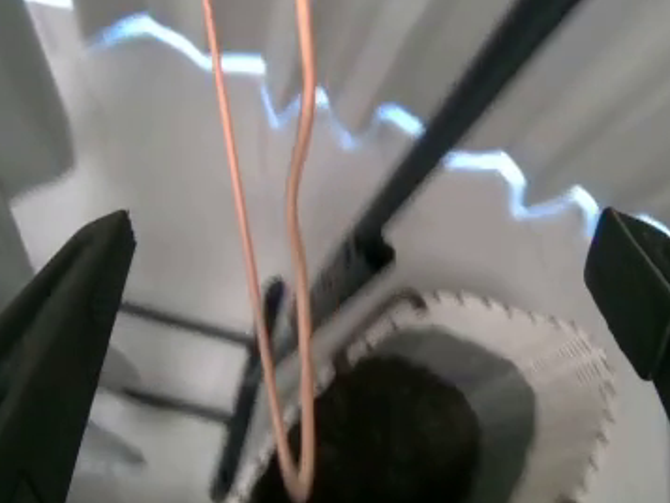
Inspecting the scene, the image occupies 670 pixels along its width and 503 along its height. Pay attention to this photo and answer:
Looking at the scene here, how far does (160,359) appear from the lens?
1.083 m

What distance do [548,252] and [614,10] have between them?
605mm

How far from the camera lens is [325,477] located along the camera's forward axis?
3.473 feet

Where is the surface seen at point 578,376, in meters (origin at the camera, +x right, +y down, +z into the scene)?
(0.338, 0.174, 0.852)

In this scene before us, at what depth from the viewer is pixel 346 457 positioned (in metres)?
1.085

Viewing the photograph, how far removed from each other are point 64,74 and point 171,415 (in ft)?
2.398

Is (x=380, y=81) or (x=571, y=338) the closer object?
(x=571, y=338)

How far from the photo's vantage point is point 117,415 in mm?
1045

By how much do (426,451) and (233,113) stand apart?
31.08 inches

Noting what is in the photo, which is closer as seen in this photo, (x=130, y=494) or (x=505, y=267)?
(x=130, y=494)

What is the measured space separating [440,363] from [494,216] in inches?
19.85

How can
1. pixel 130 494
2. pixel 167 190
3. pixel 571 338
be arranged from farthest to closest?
pixel 167 190 > pixel 130 494 > pixel 571 338

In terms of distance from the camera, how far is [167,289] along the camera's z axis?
3.702 feet

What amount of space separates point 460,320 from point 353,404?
355 millimetres

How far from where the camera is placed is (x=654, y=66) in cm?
98.2

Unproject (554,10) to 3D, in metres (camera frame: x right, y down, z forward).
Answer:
(0.077, -0.085, 0.215)

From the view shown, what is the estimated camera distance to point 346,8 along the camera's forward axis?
1.003 metres

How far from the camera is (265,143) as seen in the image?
1293 mm

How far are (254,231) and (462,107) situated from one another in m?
0.959

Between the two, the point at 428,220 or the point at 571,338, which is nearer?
the point at 571,338

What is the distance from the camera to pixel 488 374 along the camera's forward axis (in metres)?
0.985

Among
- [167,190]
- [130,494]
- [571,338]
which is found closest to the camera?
[571,338]

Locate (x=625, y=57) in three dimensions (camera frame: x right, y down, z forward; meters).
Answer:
(0.476, -0.319, 1.000)
